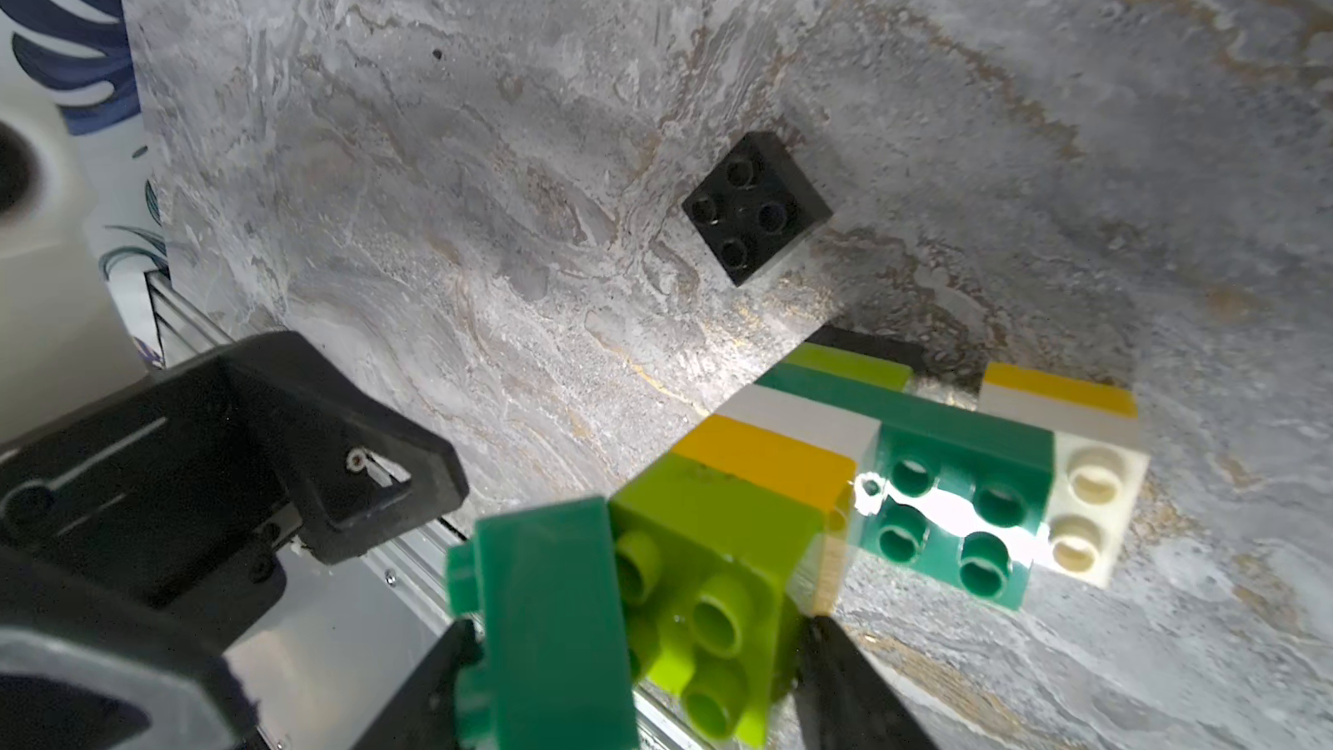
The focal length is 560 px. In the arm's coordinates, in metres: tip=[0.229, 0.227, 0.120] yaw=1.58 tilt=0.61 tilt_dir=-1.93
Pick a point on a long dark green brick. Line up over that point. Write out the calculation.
Long dark green brick: pixel (546, 640)
Going straight down, the gripper lands at: (651, 650)
Offset right in the picture: about -0.004 m
Offset up in the picture: about 0.015 m
Picture right, in the arm's axes = (cos(yaw), sin(yaw)) = (cos(1.58), sin(1.58)) = (-0.009, 1.000)
Picture up, in the arm's axes = (-sin(yaw), cos(yaw)) = (-1.000, -0.009)
Move = offset right * picture right + offset up * picture up = -0.004 * (-0.009, 1.000) + 0.015 * (-1.000, -0.009) = (-0.015, -0.004) m
New position = tip + move = (0.229, 0.227) + (-0.015, -0.004) = (0.214, 0.223) m
Distance to move = sqrt((-0.015)^2 + (-0.004)^2) = 0.016 m
Lined up already (within 0.02 m)? 0.016 < 0.02, so yes
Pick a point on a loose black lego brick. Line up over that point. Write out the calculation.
Loose black lego brick: pixel (754, 206)
Going straight down, the gripper lands at: (651, 650)
Offset right in the picture: about -0.024 m (measured in the arm's xy plane; from this camera angle, the point appears right of the landing spot)
Offset up in the picture: about 0.065 m
Picture right, in the arm's axes = (cos(yaw), sin(yaw)) = (cos(1.58), sin(1.58)) = (-0.009, 1.000)
Picture up, in the arm's axes = (-sin(yaw), cos(yaw)) = (-1.000, -0.009)
Move = offset right * picture right + offset up * picture up = -0.024 * (-0.009, 1.000) + 0.065 * (-1.000, -0.009) = (-0.065, -0.025) m
New position = tip + move = (0.229, 0.227) + (-0.065, -0.025) = (0.164, 0.202) m
Distance to move = sqrt((-0.065)^2 + (-0.025)^2) = 0.070 m
Lined up already (within 0.02 m)? 0.070 >= 0.02, so no
